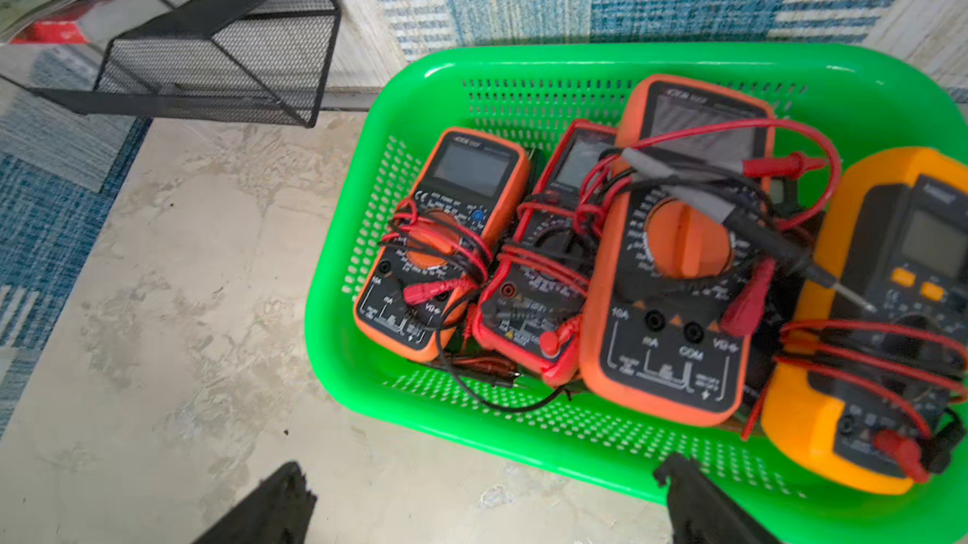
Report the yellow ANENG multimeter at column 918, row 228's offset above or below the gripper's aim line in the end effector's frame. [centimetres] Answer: Up 3.2 centimetres.
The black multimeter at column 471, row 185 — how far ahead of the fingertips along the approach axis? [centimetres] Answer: 22.2 centimetres.
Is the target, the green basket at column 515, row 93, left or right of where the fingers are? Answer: Right.
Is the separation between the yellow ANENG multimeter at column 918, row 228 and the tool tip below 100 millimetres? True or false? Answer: False.
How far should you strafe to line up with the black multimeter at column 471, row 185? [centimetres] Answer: Left 1.3 centimetres.
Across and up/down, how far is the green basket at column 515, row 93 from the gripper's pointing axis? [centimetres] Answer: Right 2.2 centimetres; up 7.6 centimetres.
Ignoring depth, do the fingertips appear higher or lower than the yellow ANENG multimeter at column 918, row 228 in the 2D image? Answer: Lower.
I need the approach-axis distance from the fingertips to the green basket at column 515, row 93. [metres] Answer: 0.273 metres.
